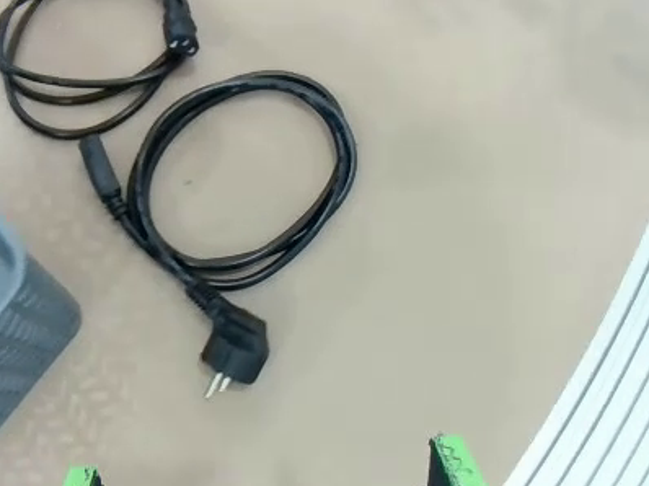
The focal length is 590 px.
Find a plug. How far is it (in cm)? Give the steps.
Position in the image: (237, 351)
Edge pixels: (204, 348), (268, 348)
Size in pixels = 268 − 204 = 64 px
Physical size ≈ 3.6 cm
Depth = focal length × physical size ÷ size in pixels = 590 × 3.6 ÷ 64 = 33.2 cm
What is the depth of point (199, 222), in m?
0.383
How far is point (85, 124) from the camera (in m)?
0.399
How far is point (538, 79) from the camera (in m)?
0.412
